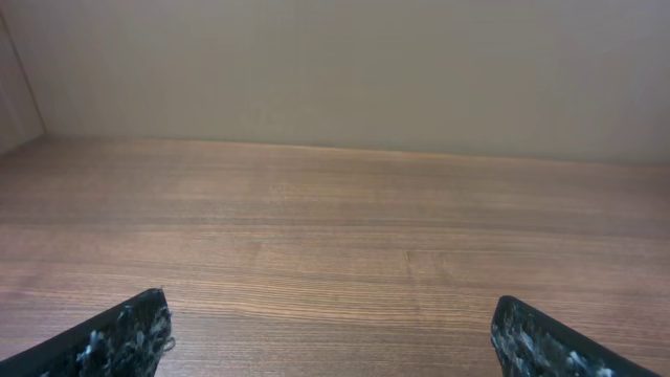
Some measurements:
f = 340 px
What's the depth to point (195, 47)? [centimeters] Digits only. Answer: 56
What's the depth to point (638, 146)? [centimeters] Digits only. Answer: 62
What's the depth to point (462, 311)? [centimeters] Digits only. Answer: 31
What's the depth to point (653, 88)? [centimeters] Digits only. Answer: 57
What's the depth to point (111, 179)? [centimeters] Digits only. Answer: 49
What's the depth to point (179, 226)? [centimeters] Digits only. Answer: 40
